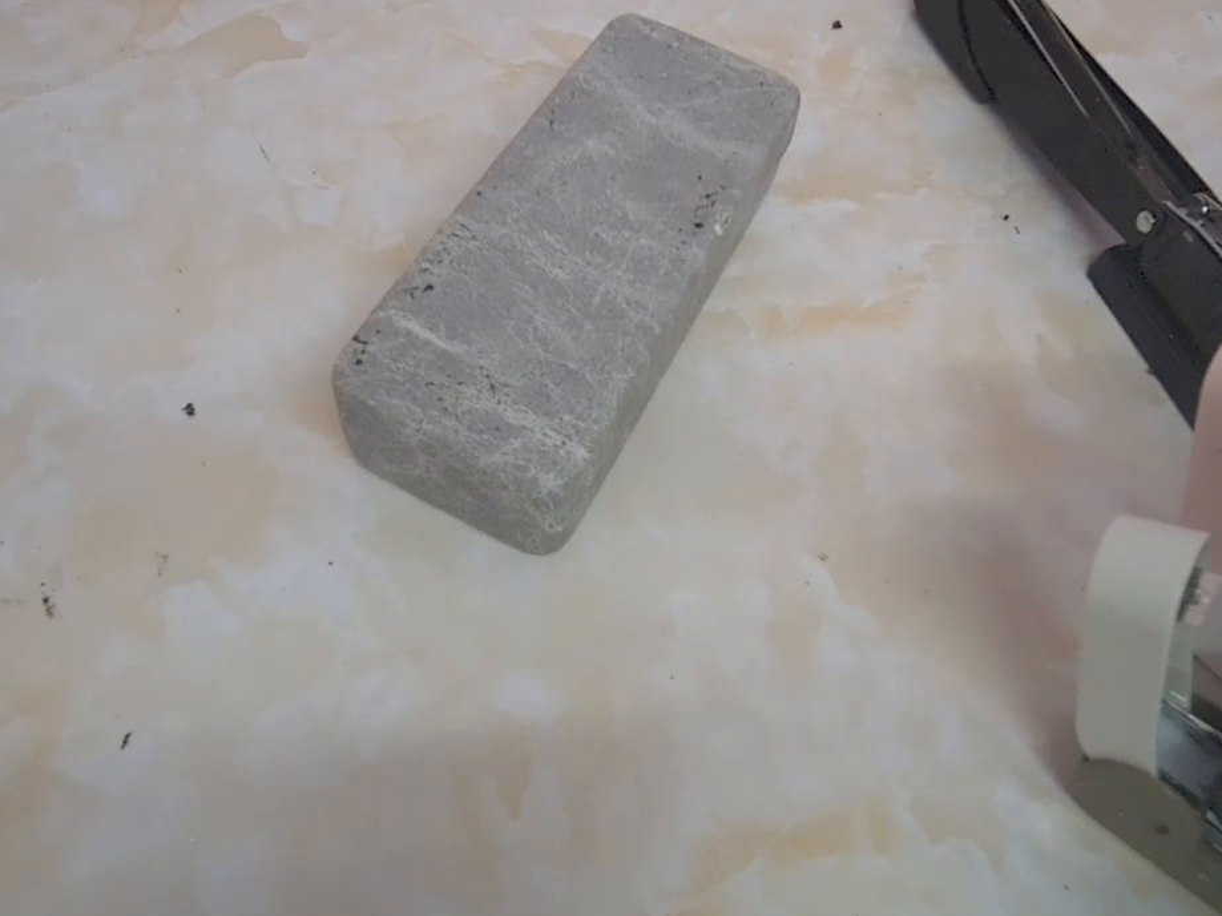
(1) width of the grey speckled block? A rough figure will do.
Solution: 7 cm
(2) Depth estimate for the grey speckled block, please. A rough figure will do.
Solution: 21 cm
